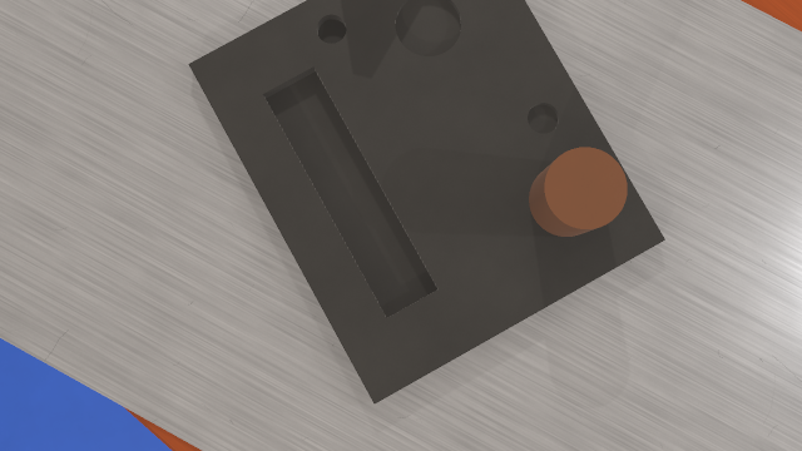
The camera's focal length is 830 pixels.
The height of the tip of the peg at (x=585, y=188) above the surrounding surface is 2 in.
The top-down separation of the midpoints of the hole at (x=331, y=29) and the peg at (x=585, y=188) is 6 in.
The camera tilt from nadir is 5°.
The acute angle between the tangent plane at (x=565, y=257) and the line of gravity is 90°.
